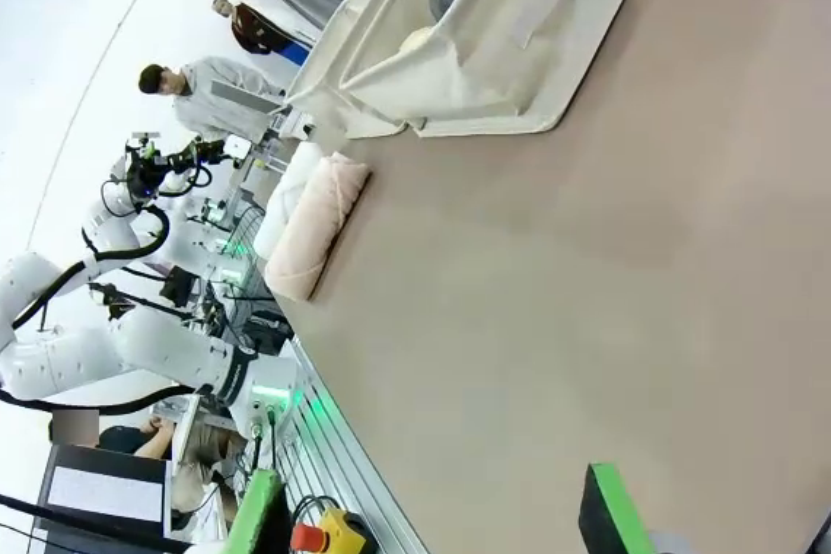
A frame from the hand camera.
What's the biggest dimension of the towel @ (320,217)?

21.6 centimeters

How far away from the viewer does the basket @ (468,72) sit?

35.7 centimeters

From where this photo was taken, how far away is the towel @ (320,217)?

69.9 centimeters

